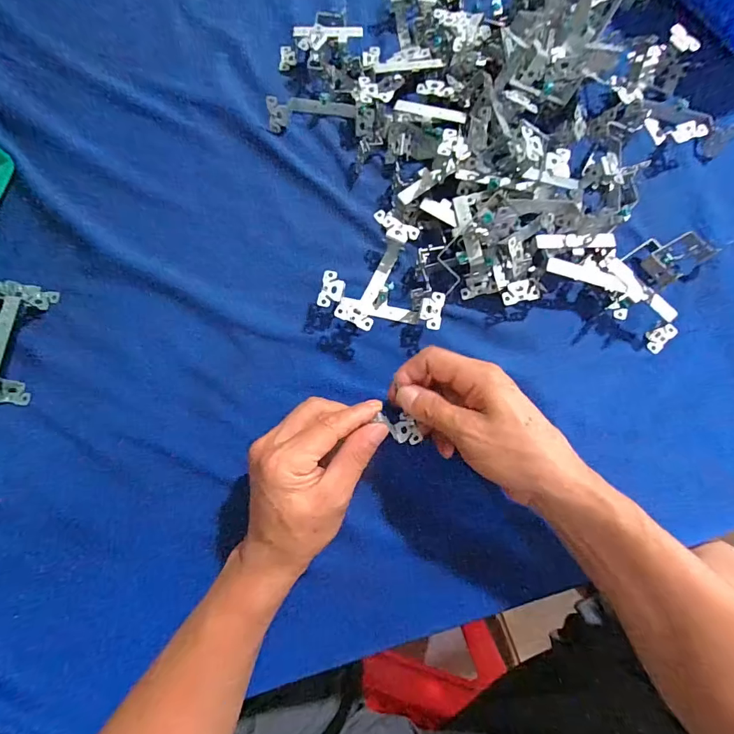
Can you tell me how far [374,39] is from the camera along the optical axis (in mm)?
446

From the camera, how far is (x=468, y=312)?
0.369 meters

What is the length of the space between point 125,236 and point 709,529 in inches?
23.19

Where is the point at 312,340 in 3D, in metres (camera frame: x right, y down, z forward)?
(-0.049, -0.024, 0.369)

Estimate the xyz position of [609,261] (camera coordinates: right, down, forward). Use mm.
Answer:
(217, -95, 370)

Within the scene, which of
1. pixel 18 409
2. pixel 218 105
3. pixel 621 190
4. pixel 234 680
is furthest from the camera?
pixel 218 105

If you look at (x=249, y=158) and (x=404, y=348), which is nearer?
(x=404, y=348)

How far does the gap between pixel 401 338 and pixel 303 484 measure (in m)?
0.166

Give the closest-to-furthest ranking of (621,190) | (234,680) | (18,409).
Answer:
1. (234,680)
2. (18,409)
3. (621,190)

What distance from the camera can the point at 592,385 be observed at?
378mm

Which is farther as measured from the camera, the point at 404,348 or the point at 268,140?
the point at 268,140

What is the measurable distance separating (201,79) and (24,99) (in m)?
0.180

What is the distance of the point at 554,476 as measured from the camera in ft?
0.838

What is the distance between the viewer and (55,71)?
0.437m

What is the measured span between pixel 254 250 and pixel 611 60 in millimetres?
389

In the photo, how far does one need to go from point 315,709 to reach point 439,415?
0.345 m

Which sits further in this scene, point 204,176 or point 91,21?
point 91,21

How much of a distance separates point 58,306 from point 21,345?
0.148 feet

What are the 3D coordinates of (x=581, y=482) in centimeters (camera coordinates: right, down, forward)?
(13.4, 7.2, 25.7)

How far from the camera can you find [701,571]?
0.260 m

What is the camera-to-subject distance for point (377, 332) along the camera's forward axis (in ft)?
1.237

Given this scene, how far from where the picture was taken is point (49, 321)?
0.373 m

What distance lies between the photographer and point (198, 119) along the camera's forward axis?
1.401 feet
